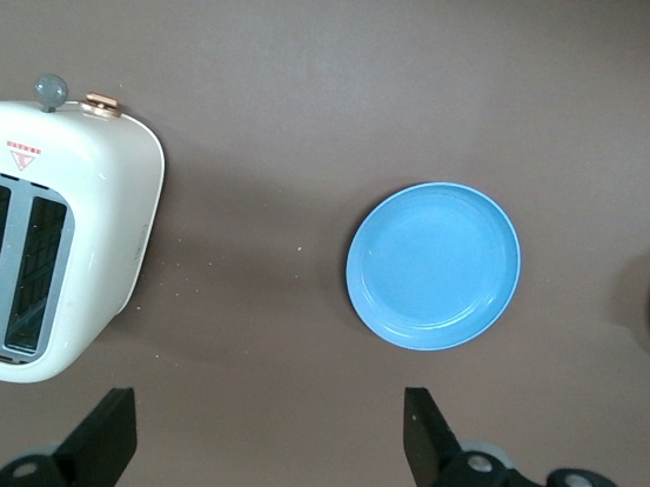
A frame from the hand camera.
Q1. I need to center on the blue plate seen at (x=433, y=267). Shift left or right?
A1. Right

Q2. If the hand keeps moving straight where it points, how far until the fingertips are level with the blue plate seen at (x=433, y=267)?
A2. About 36.6 centimeters

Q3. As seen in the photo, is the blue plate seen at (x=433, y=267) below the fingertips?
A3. No

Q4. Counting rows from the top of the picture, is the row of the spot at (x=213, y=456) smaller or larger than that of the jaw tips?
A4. Larger

